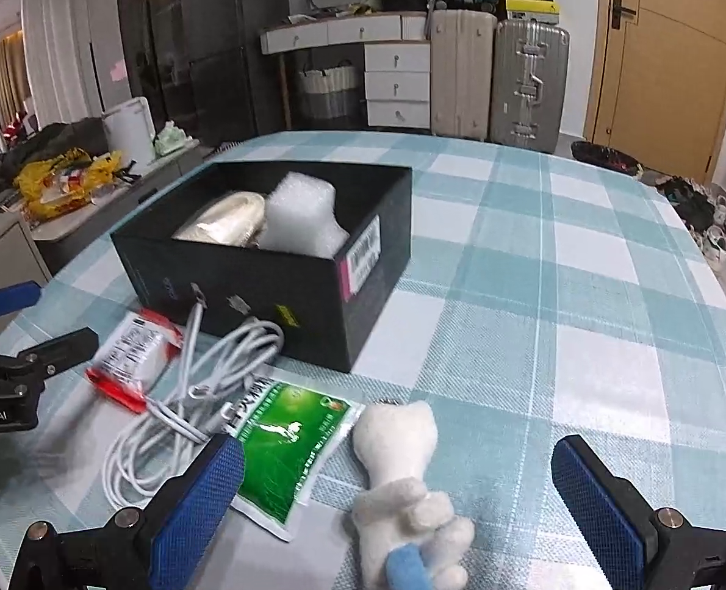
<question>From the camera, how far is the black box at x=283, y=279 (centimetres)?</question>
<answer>Maybe 17.5cm.</answer>
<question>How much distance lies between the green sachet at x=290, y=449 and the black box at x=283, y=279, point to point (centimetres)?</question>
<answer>Looks like 7.9cm.</answer>
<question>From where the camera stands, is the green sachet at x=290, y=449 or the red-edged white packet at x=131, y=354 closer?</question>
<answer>That would be the green sachet.</answer>
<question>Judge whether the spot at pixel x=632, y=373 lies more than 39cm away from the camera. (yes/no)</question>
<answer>No</answer>
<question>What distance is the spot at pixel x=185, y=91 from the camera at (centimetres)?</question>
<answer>The depth is 227.6cm.</answer>
